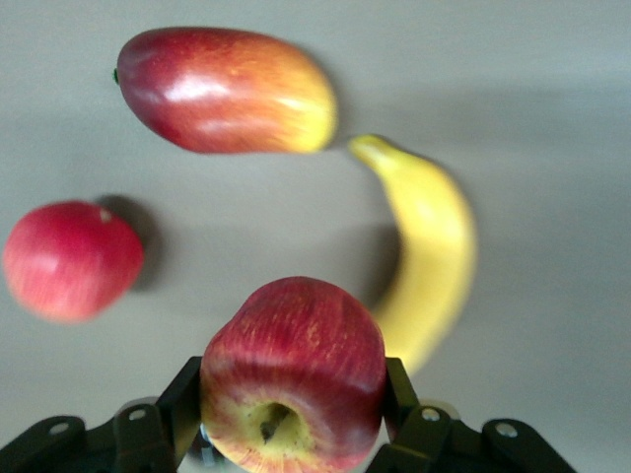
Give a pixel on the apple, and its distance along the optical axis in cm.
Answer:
(295,379), 12.1 cm

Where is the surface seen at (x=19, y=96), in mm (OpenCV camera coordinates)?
(-208, -100, 263)

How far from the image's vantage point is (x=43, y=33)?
0.809ft

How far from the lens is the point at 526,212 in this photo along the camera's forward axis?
0.784 ft

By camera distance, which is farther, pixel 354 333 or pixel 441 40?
pixel 441 40

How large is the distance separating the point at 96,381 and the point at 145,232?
16.1 cm

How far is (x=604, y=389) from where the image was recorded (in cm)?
27.0

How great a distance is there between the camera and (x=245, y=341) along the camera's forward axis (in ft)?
0.420

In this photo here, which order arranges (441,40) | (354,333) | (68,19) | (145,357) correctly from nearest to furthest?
(354,333) → (441,40) → (68,19) → (145,357)

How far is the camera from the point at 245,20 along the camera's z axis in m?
0.226

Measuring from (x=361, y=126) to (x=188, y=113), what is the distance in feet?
0.336

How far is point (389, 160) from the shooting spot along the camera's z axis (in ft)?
0.732

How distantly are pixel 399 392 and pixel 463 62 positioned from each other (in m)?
0.186

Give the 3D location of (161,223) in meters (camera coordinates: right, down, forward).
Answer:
(-0.115, -0.013, 0.279)

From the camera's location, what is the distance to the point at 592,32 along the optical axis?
203mm

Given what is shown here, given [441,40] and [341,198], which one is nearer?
[441,40]

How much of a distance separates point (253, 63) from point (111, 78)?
0.406ft

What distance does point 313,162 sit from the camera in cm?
24.9
